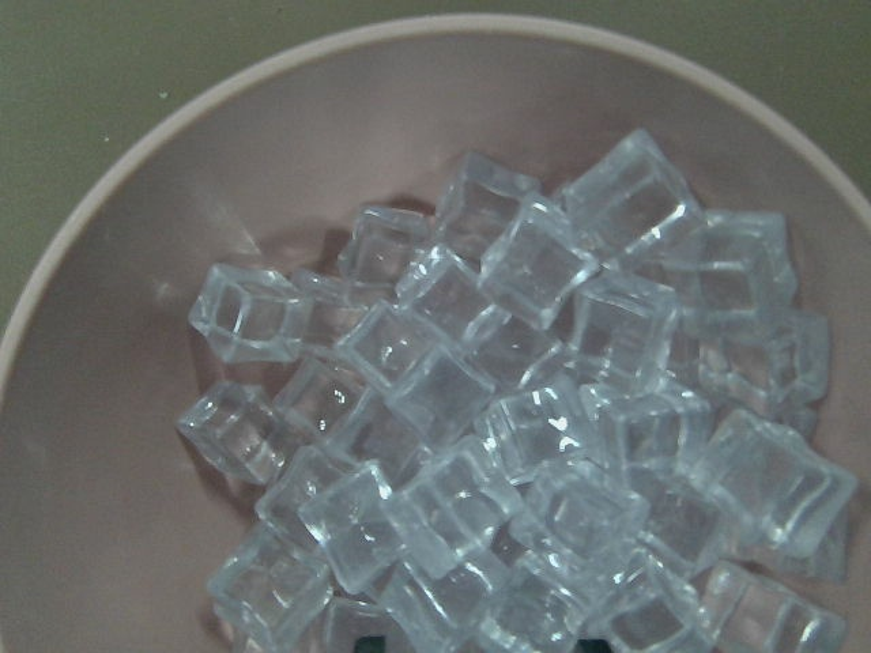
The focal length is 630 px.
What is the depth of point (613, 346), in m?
0.163
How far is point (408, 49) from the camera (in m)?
0.131
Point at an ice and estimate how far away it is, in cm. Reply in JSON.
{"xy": [249, 313], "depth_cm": 16.4}
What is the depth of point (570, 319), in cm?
16.3
